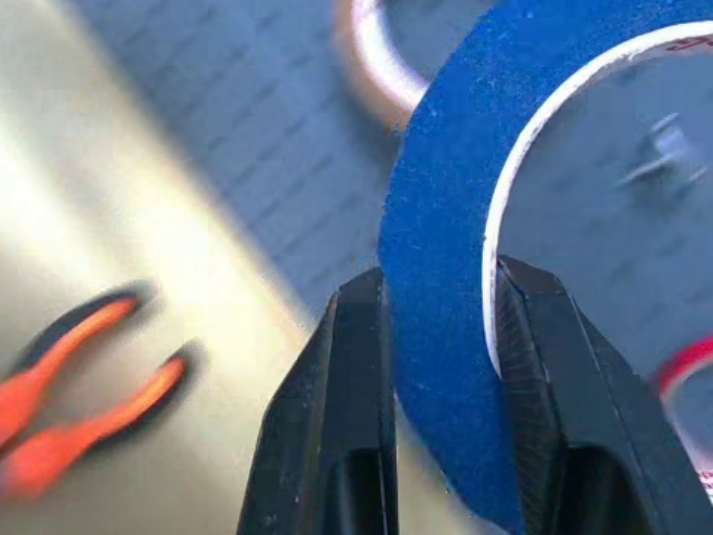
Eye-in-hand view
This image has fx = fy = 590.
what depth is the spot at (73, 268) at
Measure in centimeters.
Looking through the camera, the spot at (73, 268) is about 28.1 centimetres away.
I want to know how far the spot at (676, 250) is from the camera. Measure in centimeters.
The range from the camera to the spot at (676, 250) is 23.3 centimetres.
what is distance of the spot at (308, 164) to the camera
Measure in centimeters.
The range from the camera to the spot at (308, 164) is 30.2 centimetres.
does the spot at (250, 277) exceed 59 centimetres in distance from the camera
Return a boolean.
false
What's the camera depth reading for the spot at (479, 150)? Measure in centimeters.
The range from the camera to the spot at (479, 150) is 9.5 centimetres.
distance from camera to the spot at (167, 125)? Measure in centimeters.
The spot at (167, 125) has a depth from the camera of 33.5 centimetres.
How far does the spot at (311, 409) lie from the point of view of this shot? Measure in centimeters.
The estimated depth of the spot at (311, 409) from the camera is 7.1 centimetres.
